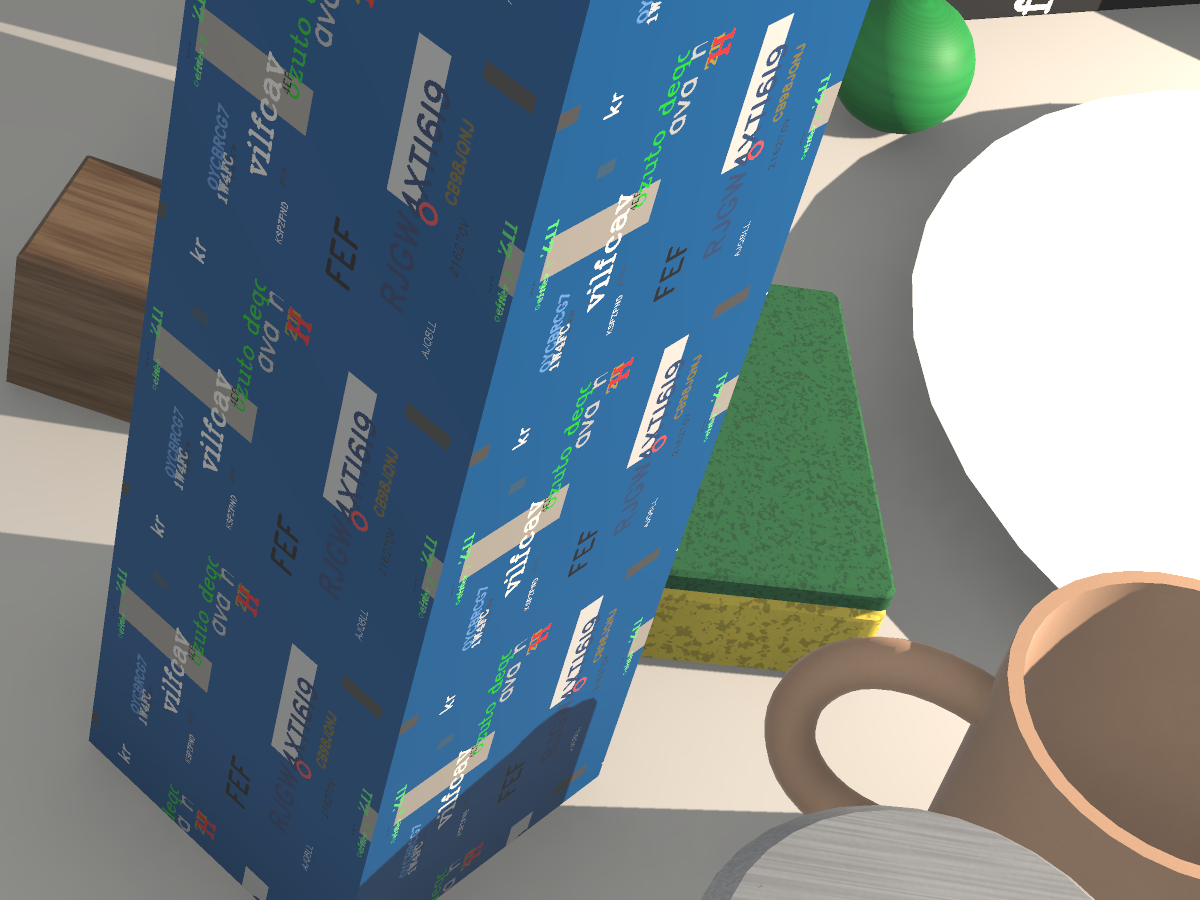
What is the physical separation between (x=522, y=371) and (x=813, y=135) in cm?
6.6

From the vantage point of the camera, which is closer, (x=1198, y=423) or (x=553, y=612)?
(x=553, y=612)

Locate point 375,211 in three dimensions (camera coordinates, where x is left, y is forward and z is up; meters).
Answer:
(0.033, 0.371, 0.035)

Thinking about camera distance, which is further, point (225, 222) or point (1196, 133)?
point (1196, 133)

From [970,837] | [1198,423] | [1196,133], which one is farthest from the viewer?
[1196,133]

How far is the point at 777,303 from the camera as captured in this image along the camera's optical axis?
1.960 feet

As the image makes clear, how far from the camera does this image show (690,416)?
17.28 inches

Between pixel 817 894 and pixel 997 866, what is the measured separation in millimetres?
30

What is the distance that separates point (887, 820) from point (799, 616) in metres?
0.16

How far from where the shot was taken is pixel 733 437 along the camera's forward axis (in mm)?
561

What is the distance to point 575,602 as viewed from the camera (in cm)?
45.1

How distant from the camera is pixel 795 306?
1.963ft

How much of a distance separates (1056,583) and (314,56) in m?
0.26

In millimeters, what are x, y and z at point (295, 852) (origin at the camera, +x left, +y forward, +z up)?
(55, 464, -73)

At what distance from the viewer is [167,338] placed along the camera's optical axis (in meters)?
0.42

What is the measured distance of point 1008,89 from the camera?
73.8 centimetres

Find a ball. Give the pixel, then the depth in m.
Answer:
[908, 65], 0.680 m

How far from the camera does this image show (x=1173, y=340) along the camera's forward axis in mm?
663
